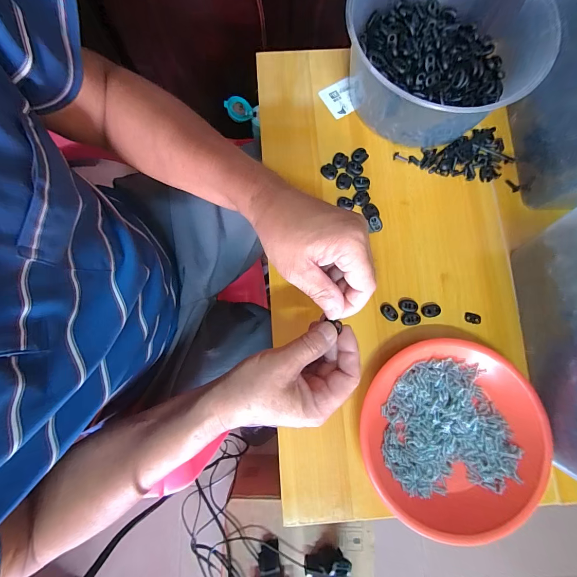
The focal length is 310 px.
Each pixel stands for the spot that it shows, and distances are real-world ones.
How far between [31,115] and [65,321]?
152mm

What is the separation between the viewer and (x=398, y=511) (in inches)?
12.26

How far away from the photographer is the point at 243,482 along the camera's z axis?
2.052 ft

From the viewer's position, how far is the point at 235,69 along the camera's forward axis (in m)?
0.712

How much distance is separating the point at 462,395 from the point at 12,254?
1.381 ft

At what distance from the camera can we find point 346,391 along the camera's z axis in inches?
10.06

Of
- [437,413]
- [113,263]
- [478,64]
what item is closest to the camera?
[113,263]

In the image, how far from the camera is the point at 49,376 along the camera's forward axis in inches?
8.87

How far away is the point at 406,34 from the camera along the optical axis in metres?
0.398

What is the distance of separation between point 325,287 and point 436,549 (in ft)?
3.321

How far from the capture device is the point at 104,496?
271mm

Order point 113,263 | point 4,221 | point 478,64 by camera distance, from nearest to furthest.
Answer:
point 4,221 → point 113,263 → point 478,64

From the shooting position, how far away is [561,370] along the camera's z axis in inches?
12.35

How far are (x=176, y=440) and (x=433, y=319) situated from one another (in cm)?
30.3

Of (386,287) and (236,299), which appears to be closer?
(386,287)

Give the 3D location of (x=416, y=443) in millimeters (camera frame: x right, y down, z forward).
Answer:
(137, 166, 331)

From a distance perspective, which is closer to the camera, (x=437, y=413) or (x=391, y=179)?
(x=437, y=413)

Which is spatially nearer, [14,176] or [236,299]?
[14,176]

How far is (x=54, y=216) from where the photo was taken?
23.0cm

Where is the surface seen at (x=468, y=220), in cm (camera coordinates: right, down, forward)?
(23.2, -8.7, 39.7)

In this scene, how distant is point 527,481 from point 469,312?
0.595ft

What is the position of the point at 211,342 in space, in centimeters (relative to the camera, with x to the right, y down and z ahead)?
(-10.8, 7.5, 43.3)

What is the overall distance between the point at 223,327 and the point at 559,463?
1.379ft
